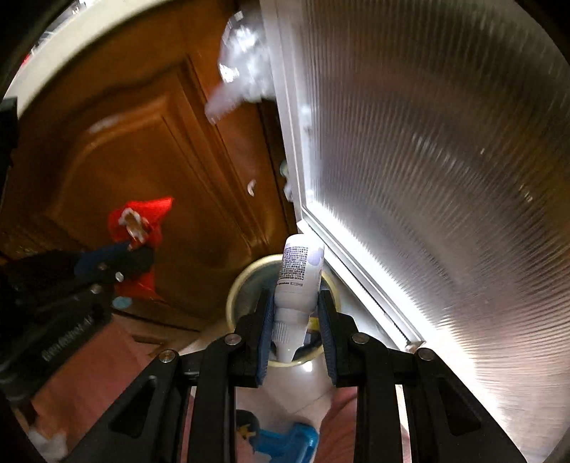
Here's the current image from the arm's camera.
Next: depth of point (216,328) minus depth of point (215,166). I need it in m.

0.359 m.

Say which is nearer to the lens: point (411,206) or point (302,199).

Point (411,206).

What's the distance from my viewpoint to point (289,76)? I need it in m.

0.130 m.

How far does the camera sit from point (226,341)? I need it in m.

0.075 m.

